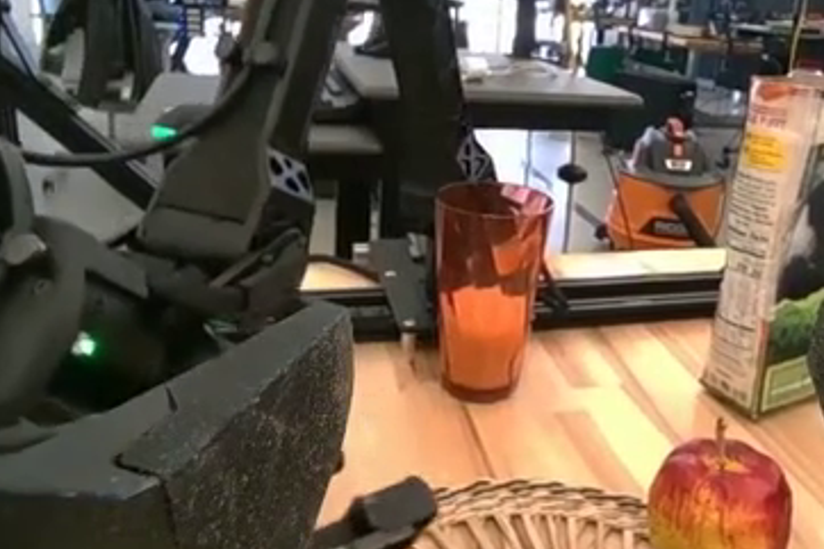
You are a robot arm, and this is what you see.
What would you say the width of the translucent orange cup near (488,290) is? 7.5 cm.
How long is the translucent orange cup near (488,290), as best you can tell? 16.7 cm.
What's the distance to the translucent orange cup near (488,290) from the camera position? 55.1 cm.
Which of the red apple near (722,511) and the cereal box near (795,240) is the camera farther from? The cereal box.
